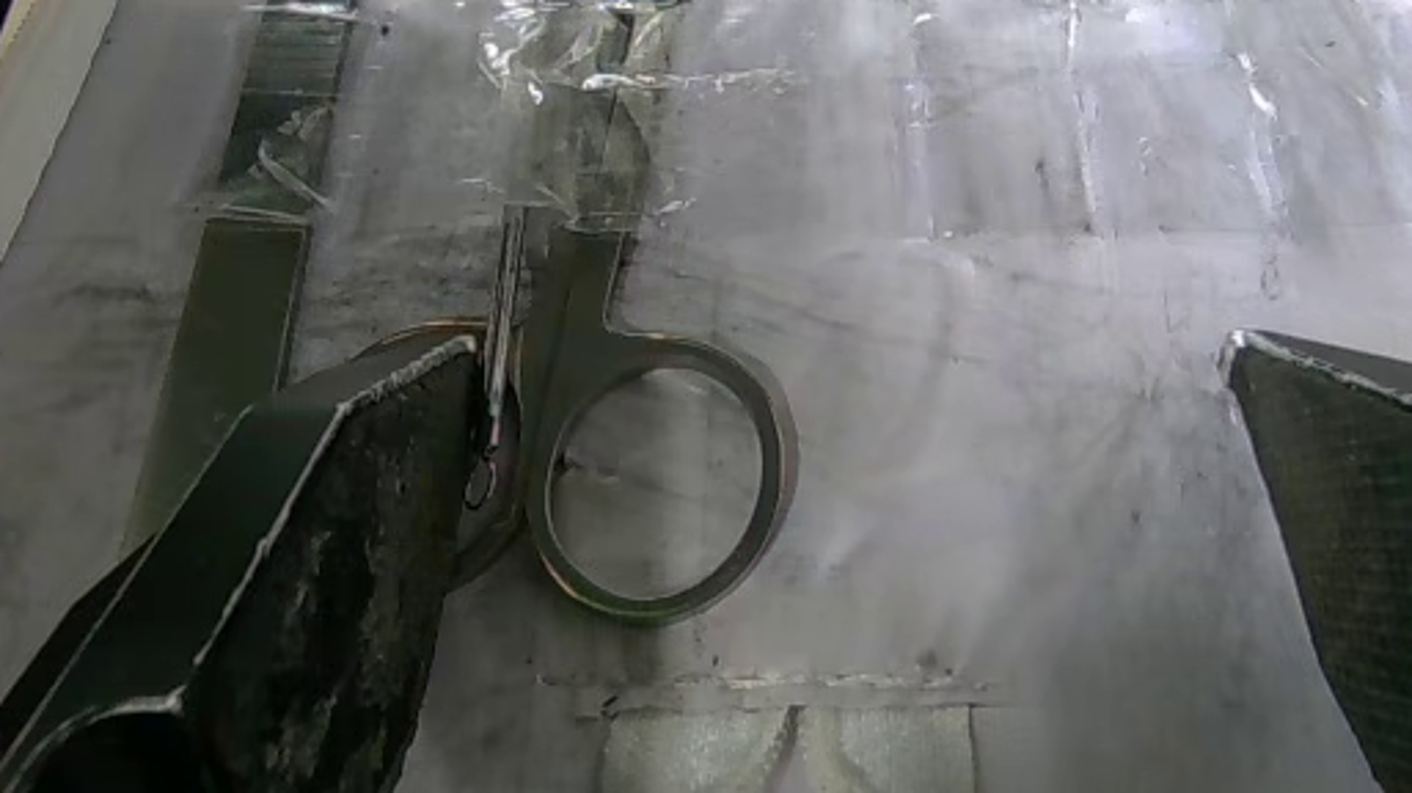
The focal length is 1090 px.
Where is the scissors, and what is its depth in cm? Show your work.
Pixel: (571, 353)
Endpoints: (485, 333), (766, 369)
Size in the image = √((766 - 485)² + (369 - 333)²) = 283 px
Physical size ≈ 2.9 cm
Distance = focal length · physical size / size in the image = 1090 · 2.9 / 283 = 11.2 cm
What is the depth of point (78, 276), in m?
0.111
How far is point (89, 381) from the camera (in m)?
0.104
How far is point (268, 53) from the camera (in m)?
0.127
